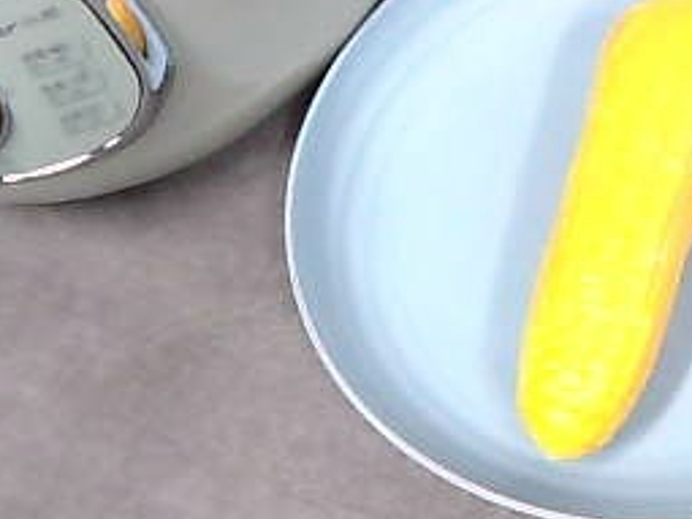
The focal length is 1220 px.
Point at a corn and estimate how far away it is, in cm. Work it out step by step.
Pixel: (677, 74)
Edges: (563, 202), (689, 244)
Apparent size = √((689 - 563)² + (244 - 202)²) = 133 px
Physical size ≈ 3.3 cm
Depth = focal length · physical size / apparent size = 1220 · 3.3 / 133 = 30.3 cm
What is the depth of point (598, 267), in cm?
30.9
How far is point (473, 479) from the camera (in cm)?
32.0
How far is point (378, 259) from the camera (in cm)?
36.4
